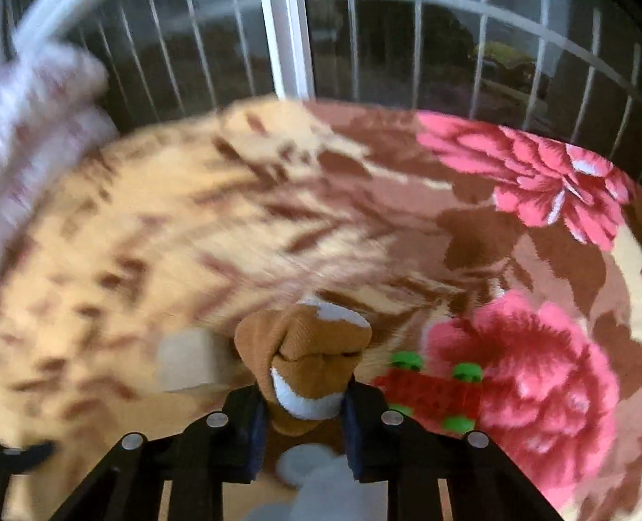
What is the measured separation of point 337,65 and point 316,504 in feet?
1.947

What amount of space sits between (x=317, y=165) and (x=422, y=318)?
0.201m

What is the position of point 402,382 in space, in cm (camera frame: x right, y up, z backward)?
(4.6, -6.7, -14.5)

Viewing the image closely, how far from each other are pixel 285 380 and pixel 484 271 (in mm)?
194

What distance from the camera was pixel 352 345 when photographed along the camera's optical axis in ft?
0.312

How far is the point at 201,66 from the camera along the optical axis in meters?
0.498

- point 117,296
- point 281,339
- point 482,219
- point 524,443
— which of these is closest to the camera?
point 281,339

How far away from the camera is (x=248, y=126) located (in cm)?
37.9

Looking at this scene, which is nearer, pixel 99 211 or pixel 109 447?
pixel 109 447

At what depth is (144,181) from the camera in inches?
13.17

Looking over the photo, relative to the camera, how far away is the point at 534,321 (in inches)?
6.83

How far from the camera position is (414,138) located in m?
0.338

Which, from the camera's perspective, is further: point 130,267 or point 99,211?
point 99,211

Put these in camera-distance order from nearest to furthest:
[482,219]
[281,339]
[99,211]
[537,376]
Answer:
1. [281,339]
2. [537,376]
3. [482,219]
4. [99,211]

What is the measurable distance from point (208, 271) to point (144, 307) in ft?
0.210

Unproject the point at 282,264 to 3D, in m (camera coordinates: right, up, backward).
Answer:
(-0.030, -0.003, -0.223)

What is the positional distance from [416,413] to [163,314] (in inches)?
7.64

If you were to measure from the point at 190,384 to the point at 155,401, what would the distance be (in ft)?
0.192

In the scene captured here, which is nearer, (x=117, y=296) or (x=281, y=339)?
(x=281, y=339)

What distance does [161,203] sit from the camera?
0.958 feet

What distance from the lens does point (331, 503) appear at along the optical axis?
3.49 inches

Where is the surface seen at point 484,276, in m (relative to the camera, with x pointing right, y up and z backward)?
(0.133, -0.010, -0.205)

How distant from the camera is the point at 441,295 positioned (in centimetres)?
19.6
